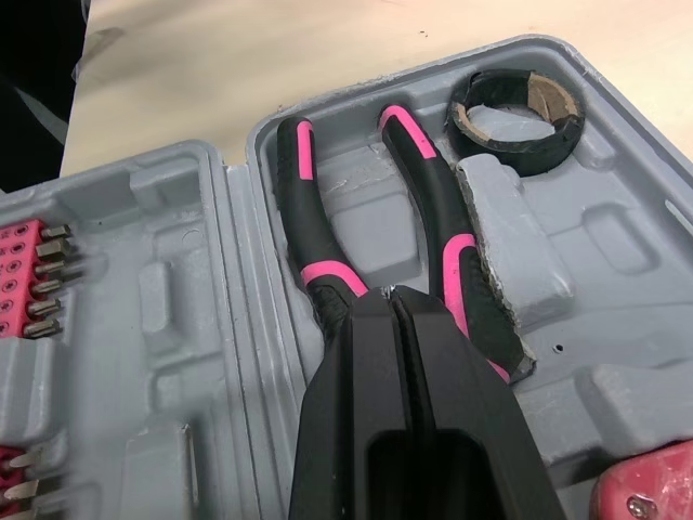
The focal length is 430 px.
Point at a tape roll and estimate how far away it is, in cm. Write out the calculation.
Position in the image: (501, 87)
Edges: (451, 99), (578, 140)
Size in pixels = √((578 - 451)² + (140 - 99)²) = 133 px
Real size ≈ 4.4 cm
Depth = focal length · real size / size in pixels = 430 · 4.4 / 133 = 14.2 cm
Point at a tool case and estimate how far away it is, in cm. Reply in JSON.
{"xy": [157, 408], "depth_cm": 11.5}
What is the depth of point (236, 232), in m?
0.133
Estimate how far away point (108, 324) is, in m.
0.134
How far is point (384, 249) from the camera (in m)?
0.135
